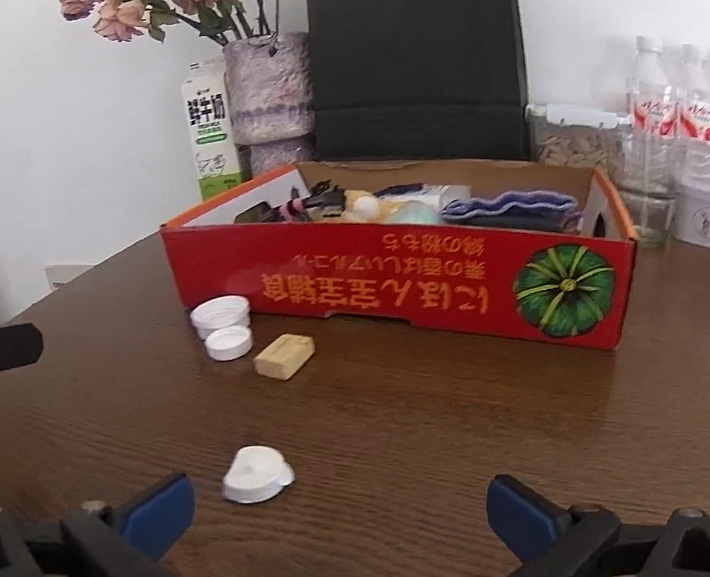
| the small white roll located at column 255, row 473 camera depth | 19 cm |
| farther object (the spot at column 186, row 424 | the spot at column 524, row 439) | the spot at column 186, row 424 |
| closest to lens, the spot at column 387, row 274 or the spot at column 417, row 531 | the spot at column 417, row 531 |
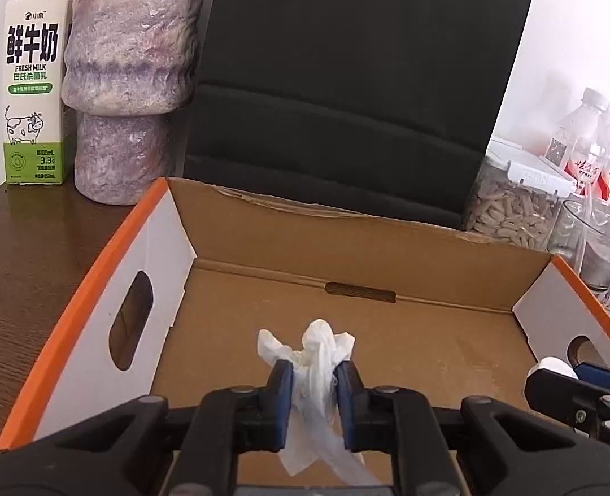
| the milk carton located at column 34, row 87 camera depth | 33 cm |
| farther object (the spot at column 42, row 220 | the spot at column 27, row 281) | the spot at column 42, row 220 |
| closest to lens, the spot at column 57, row 333 or the spot at column 207, row 421 | the spot at column 207, row 421 |
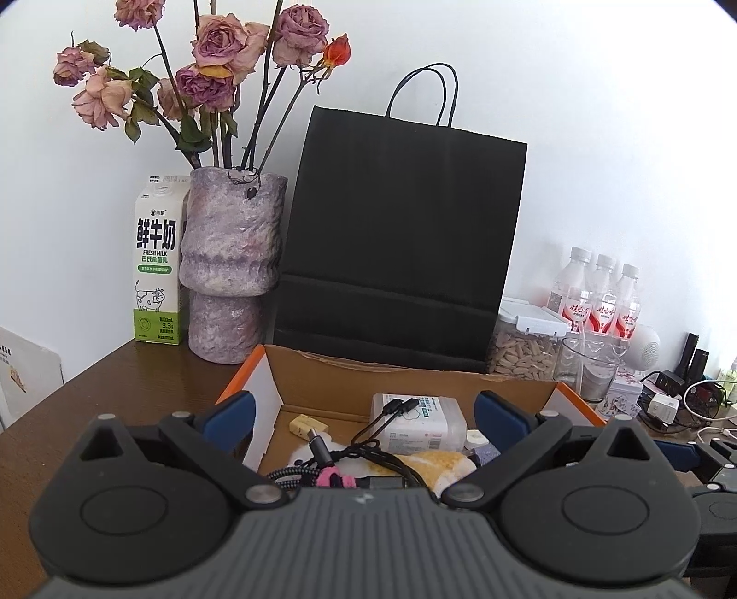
| the black paper bag located at column 401, row 249 camera depth | 37 cm |
| farther object (the milk carton located at column 157, row 263 | the open cardboard box located at column 415, row 378) | the milk carton |
| closest to lens, the yellow plush toy located at column 438, row 463 or the spot at column 501, row 41 | the yellow plush toy located at column 438, row 463 |
